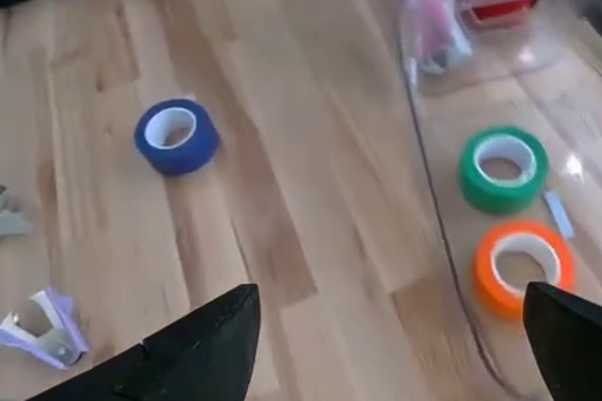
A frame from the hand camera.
1. How far do the fingertips need to slide left or right to match up with the green roll at (495, 195)? Reply in plain English.
From here, 8.5 centimeters right.
2. How far do the fingertips need to slide left or right to match up with the blue tape roll at (176, 159)? Reply in plain English.
From here, 15.4 centimeters left.
3. How far do the fingertips need to slide left or right to match up with the orange tape roll at (526, 237)? Reply in plain English.
From here, 10.0 centimeters right.
4. Is the gripper going to be short of the orange tape roll at (526, 237) even after moving 40 centimeters in the direction it points? True or false?
false
